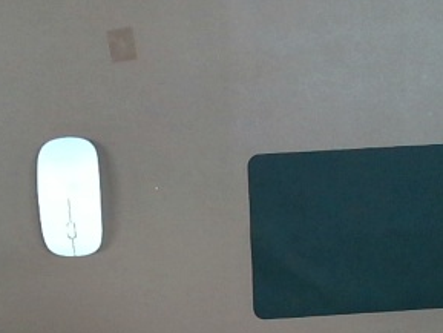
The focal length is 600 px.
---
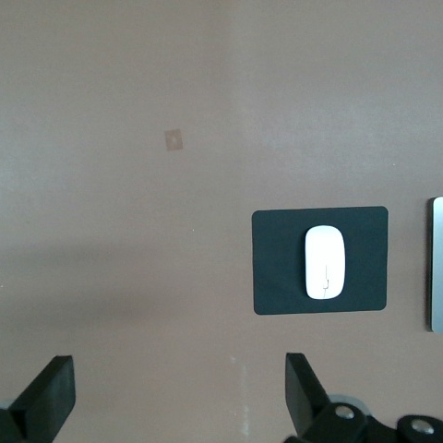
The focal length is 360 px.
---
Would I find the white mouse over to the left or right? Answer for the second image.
Right

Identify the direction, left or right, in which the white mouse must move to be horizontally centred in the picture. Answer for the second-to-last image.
Right

